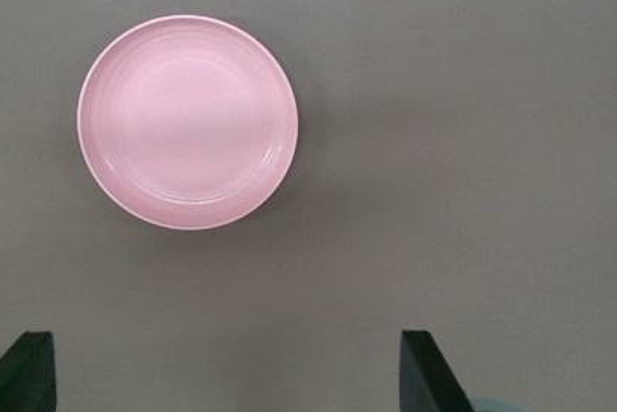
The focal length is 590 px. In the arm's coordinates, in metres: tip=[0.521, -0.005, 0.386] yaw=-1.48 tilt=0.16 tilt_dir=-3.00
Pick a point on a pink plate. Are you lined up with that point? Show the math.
Pink plate: at (188, 123)
Going straight down, the gripper lands at: (250, 85)
Error right in the image ~ -0.059 m
Error up in the image ~ -0.035 m
Image right, in the arm's axes = (cos(yaw), sin(yaw)) = (cos(-1.48), sin(-1.48)) = (0.091, -0.996)
Image up, in the arm's axes = (-sin(yaw), cos(yaw)) = (0.996, 0.091)
Move = error right * image right + error up * image up = -0.059 * (0.091, -0.996) + (-0.035) * (0.996, 0.091) = (-0.040, 0.056) m
Goal = tip + move = (0.521, -0.005) + (-0.040, 0.056) = (0.481, 0.051) m
Length of the move = sqrt((-0.040)**2 + 0.056**2) = 0.069 m
Lined up (within 0.02 m)? 0.069 >= 0.02, so no
